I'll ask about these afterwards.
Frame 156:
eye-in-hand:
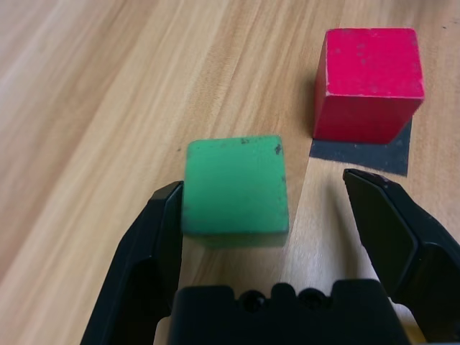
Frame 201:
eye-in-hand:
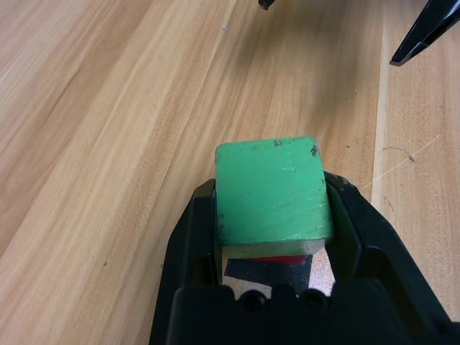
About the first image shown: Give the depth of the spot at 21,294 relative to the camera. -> Around 14.4 cm
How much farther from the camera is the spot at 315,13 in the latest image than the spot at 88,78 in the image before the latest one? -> 6.5 cm
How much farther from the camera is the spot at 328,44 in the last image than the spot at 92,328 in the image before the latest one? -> 18.7 cm
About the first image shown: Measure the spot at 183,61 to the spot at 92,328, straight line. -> Around 17.3 cm
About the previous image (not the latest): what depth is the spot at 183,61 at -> Around 19.4 cm
